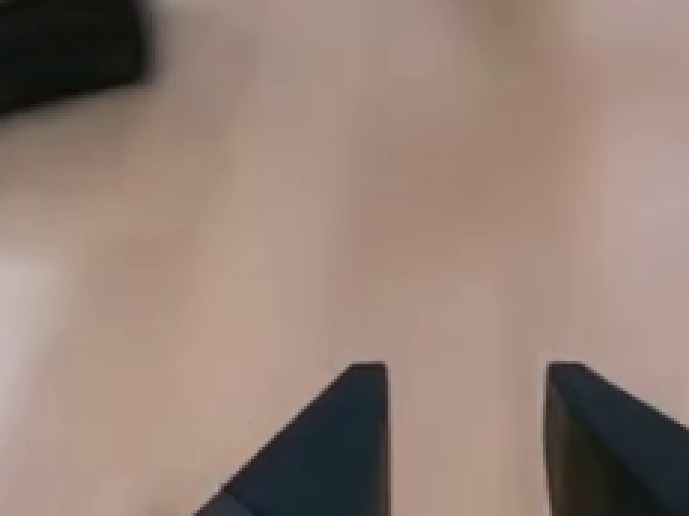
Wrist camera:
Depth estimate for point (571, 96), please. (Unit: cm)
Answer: 36 cm.
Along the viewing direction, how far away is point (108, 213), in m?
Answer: 0.36 m.
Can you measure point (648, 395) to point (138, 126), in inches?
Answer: 10 in.
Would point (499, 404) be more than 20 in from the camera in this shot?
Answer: No.
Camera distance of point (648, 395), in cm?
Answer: 24 cm.
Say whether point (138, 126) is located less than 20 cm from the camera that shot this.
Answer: No.
